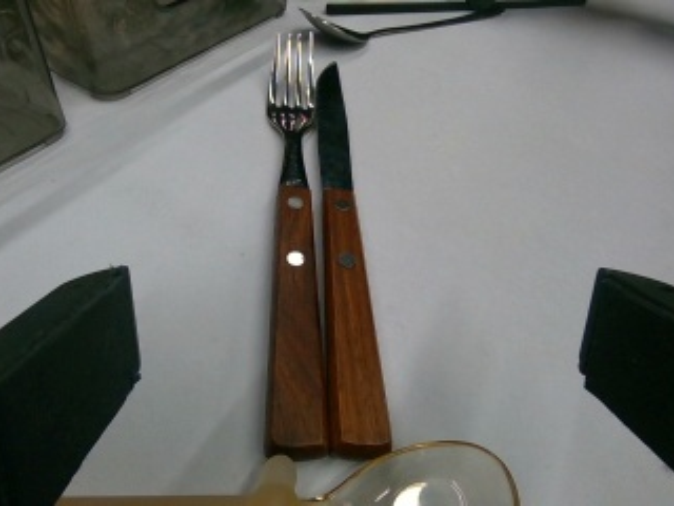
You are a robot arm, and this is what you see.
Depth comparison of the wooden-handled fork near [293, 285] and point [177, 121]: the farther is point [177, 121].
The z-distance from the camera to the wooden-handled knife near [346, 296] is 146 mm.
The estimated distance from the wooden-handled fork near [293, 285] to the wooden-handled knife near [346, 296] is 17 mm.
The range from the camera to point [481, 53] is 303 mm.
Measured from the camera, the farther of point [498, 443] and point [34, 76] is point [34, 76].
